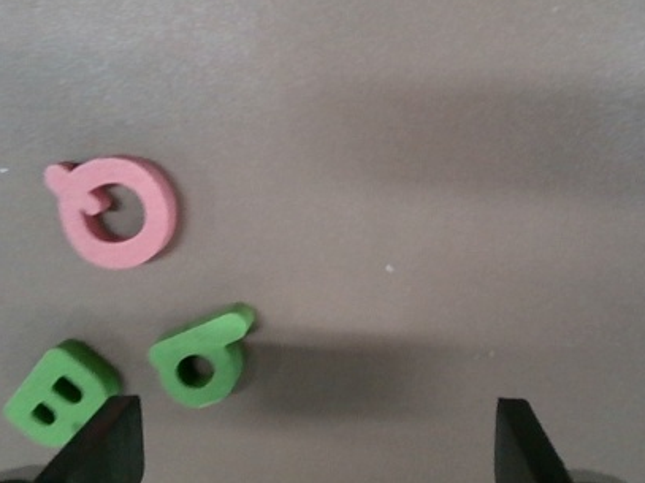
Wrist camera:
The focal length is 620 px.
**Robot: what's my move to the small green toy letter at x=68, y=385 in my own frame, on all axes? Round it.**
8 cm to the left, 0 cm up, 3 cm forward

